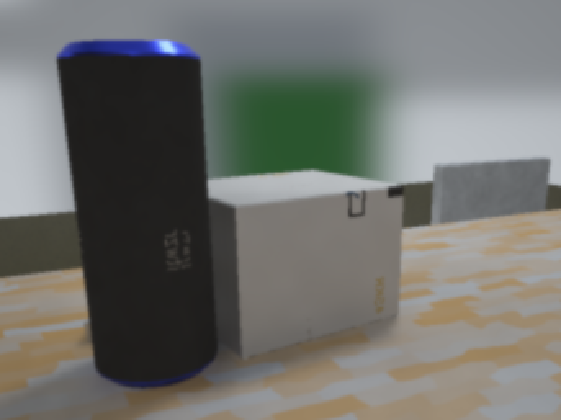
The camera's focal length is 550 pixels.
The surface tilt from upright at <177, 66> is 0 degrees.
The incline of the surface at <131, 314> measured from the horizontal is 90 degrees.
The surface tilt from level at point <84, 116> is 90 degrees.
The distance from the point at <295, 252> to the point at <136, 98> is 9.7 centimetres.
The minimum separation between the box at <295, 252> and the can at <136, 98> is 0.6 centimetres.
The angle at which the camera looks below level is 11 degrees.
